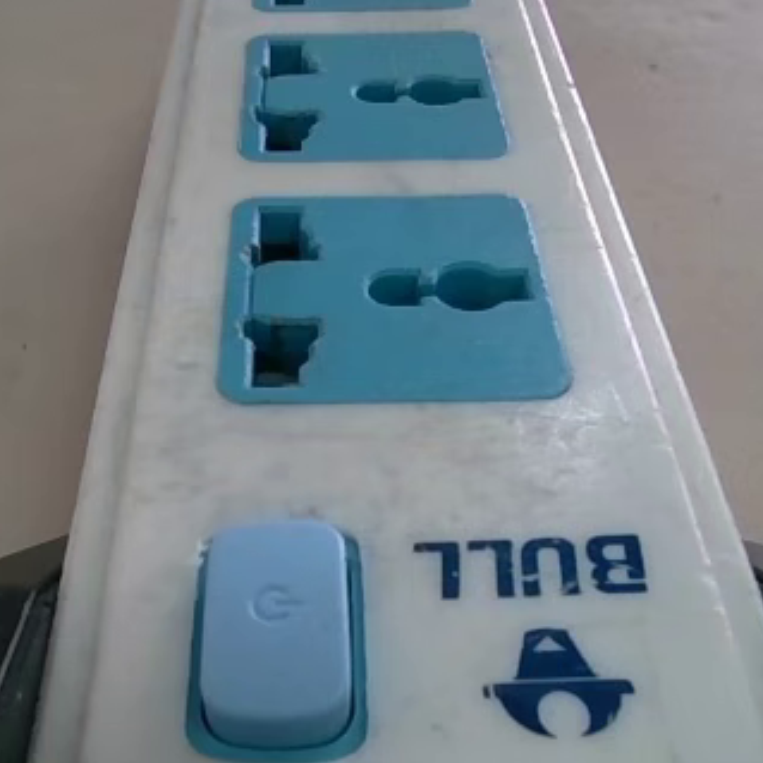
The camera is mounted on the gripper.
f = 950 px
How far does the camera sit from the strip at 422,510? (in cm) That's 7.6 cm.
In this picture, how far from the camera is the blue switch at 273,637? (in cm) Maybe 6.7 cm.
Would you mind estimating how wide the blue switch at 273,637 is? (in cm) It's about 1.3 cm across.
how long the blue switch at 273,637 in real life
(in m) Estimated 0.018 m.
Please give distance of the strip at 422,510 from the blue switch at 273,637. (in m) Straight line: 0.017 m.
